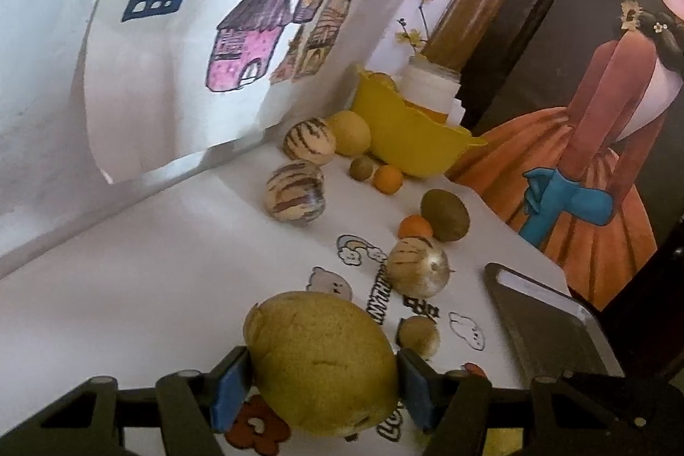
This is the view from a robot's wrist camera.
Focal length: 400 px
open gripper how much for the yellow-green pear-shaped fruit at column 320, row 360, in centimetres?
~5.0 cm
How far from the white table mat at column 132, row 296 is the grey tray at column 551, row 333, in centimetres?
~40.9 cm
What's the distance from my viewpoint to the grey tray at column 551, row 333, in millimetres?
~385 mm
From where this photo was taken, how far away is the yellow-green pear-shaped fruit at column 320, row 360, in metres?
~0.126 m
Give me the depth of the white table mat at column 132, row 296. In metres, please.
~0.180 m
